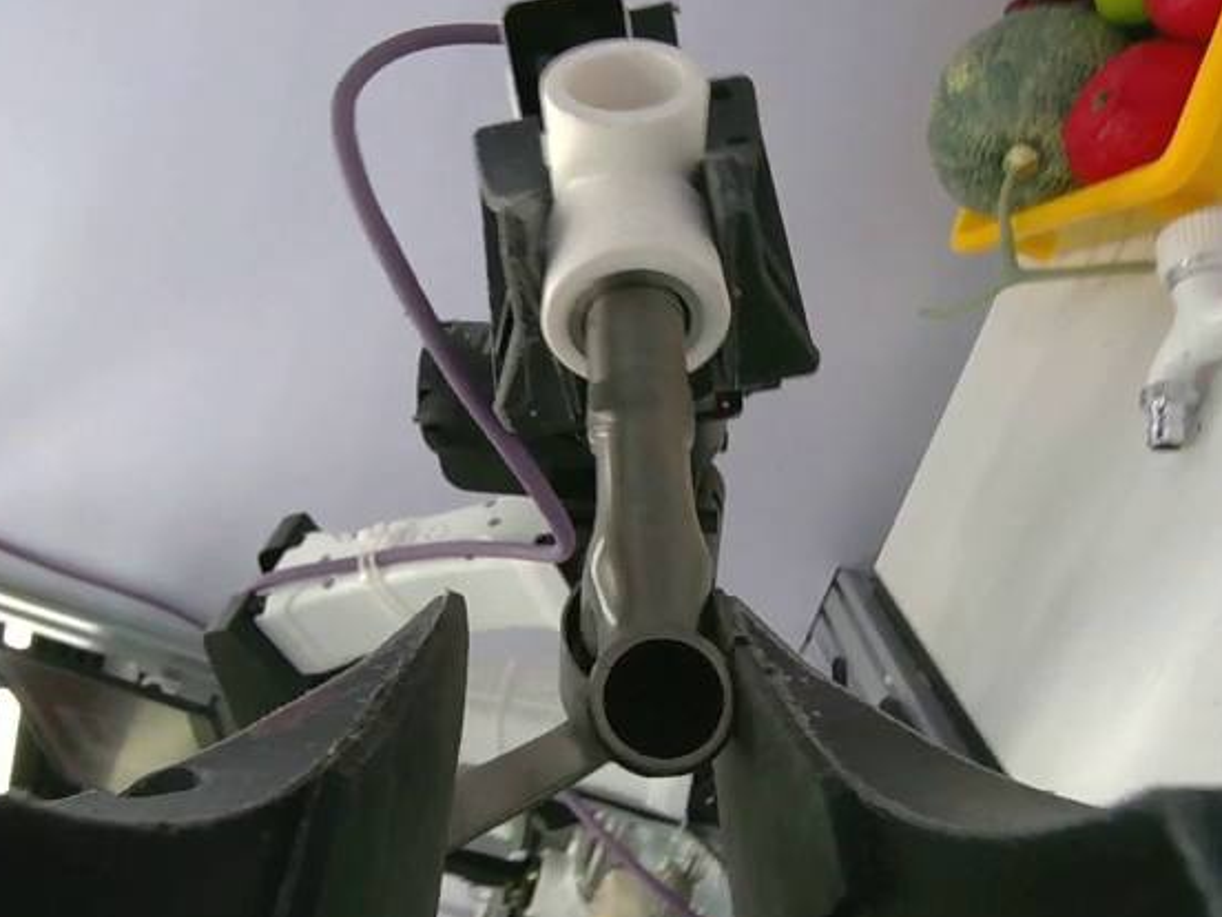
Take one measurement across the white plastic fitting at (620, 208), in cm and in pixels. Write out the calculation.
Real size ≈ 3.1 cm
Edge pixels: (554, 208), (705, 208)
Size in pixels = 705 - 554 = 151 px
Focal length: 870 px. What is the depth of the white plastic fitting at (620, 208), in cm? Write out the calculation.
Depth = focal length × real size / size in pixels = 870 × 3.1 / 151 = 17.9 cm
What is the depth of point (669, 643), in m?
0.12
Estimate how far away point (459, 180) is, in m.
0.70
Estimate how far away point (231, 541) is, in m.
0.81
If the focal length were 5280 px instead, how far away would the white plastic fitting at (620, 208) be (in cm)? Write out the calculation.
Depth = focal length × real size / size in pixels = 5280 × 3.1 / 151 = 108.4 cm
